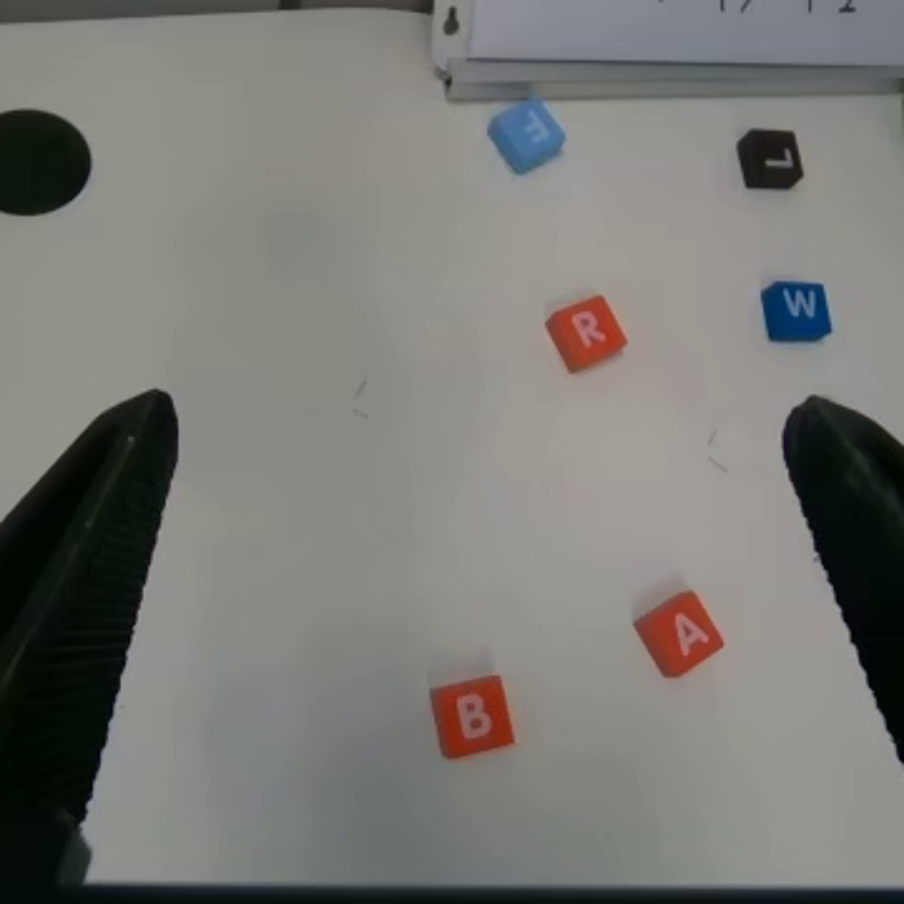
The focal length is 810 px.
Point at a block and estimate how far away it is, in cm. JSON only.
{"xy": [468, 704], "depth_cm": 34.9}
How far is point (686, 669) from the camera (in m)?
0.37
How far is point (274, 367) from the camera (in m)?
0.39
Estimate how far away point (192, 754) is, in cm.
33.5
